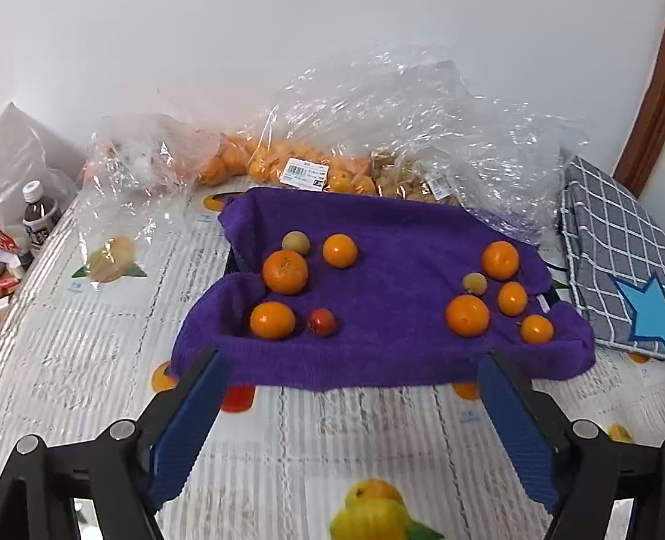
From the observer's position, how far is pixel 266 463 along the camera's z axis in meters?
0.232

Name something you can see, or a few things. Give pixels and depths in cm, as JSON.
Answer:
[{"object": "white barcode label", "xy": [305, 172], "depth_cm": 46.2}, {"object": "glossy tablecloth", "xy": [263, 445], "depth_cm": 24.1}, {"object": "grey checked cloth", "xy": [624, 247], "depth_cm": 41.5}, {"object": "fuzzy purple towel", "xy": [390, 349], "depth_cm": 27.2}]

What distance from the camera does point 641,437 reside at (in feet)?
0.808

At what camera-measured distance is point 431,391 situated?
0.951 feet

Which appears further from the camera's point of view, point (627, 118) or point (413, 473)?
point (627, 118)

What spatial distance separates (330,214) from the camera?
1.372ft

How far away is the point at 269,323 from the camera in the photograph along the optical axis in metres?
0.289

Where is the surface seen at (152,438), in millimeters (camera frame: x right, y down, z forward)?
(-42, 39, 72)

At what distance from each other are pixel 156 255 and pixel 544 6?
0.652 meters

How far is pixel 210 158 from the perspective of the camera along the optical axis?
1.429 ft

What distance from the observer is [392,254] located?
15.76 inches

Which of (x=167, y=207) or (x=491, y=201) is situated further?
(x=491, y=201)

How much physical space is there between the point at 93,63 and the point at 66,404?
1.652 feet

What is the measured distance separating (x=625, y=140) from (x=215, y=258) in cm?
78.9

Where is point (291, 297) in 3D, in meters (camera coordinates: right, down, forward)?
(-0.038, 0.026, 0.340)

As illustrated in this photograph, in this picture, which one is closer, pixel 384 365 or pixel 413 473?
pixel 413 473

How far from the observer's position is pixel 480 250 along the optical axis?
421 mm

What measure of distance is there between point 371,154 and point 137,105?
382mm
